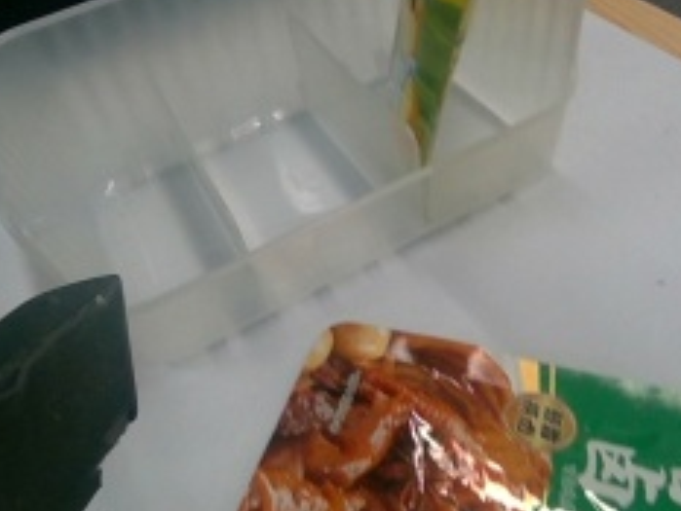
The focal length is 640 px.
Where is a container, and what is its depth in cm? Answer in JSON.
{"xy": [208, 42], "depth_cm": 32.0}
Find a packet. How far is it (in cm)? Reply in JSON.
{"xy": [425, 494], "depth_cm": 20.8}
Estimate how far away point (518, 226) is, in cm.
29.5
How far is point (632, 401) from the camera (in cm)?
22.6
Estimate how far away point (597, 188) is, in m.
0.305
